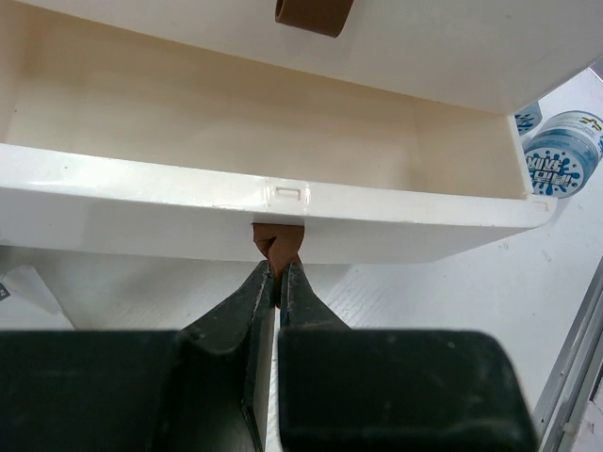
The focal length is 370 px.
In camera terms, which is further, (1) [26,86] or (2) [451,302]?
(2) [451,302]

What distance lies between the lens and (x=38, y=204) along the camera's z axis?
0.117 m

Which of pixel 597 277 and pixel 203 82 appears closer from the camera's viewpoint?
pixel 203 82

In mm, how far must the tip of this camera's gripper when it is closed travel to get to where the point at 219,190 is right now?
45

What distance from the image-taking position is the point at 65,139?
0.576 feet

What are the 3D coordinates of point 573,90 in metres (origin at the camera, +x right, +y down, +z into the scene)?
(0.366, -0.182, 0.480)

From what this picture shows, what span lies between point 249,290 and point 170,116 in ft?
0.411

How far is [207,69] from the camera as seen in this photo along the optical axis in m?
0.206

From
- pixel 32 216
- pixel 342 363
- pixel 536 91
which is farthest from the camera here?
pixel 536 91

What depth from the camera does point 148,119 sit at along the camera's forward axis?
189mm

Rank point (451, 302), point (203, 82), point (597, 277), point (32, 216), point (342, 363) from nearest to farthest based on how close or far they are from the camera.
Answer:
1. point (342, 363)
2. point (32, 216)
3. point (203, 82)
4. point (451, 302)
5. point (597, 277)

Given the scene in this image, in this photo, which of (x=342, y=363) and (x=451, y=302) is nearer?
(x=342, y=363)

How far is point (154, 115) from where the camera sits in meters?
0.191

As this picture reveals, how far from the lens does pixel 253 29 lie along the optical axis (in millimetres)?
131

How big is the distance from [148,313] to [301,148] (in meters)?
0.146

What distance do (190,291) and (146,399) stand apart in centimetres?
23.5

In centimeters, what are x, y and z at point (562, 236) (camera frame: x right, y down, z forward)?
(28.6, 0.8, 39.0)

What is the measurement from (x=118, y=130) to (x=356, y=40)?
12.2 cm

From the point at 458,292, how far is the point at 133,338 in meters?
0.337

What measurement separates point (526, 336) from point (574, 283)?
9.4 centimetres

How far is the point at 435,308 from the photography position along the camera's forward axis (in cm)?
31.4

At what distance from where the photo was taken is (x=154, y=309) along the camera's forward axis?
245 mm

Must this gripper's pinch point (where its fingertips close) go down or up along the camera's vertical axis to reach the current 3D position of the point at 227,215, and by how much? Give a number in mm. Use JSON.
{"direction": "up", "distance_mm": 22}

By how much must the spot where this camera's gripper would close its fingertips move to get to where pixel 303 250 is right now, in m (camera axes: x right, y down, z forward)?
(0.010, -0.007, 0.029)

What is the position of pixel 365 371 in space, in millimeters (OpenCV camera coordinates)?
(6, 12, 32)

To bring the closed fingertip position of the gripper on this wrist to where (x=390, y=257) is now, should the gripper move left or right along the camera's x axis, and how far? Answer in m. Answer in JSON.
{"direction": "right", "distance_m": 0.058}

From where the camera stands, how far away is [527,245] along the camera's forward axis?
0.371m
